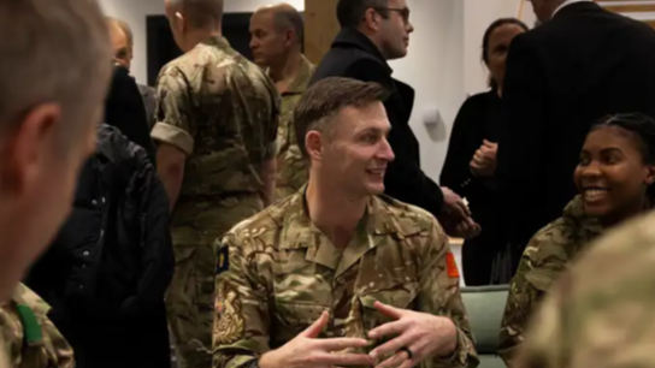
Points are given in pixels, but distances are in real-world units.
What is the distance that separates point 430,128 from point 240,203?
15.0 ft

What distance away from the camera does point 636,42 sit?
306 cm

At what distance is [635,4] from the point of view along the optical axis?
34.3 ft

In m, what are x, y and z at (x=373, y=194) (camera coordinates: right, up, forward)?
(0.11, -0.03, 2.52)

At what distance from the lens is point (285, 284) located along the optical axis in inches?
93.3

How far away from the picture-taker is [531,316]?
8.33 ft

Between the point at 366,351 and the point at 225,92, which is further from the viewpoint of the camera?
the point at 225,92

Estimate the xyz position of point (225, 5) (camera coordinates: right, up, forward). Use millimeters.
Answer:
(-828, 1455, 8392)

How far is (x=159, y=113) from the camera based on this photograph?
11.9ft

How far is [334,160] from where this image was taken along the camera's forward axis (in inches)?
99.4

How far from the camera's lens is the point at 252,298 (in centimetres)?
233

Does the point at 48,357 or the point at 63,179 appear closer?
the point at 63,179

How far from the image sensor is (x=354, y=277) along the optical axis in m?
2.39

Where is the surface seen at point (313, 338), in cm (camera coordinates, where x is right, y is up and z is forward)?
(-3, -32, 212)

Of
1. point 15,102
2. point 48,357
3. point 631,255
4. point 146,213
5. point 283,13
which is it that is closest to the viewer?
point 631,255

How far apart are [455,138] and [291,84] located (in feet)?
2.56

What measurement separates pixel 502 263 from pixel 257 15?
1.61 m

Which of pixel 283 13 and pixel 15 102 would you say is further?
pixel 283 13

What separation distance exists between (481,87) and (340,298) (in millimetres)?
5878

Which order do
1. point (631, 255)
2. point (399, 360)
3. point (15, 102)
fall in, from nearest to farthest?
point (631, 255) → point (15, 102) → point (399, 360)

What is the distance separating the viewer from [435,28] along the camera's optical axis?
26.4 ft

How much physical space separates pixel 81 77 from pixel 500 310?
2.12 m

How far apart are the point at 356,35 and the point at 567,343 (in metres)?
3.07
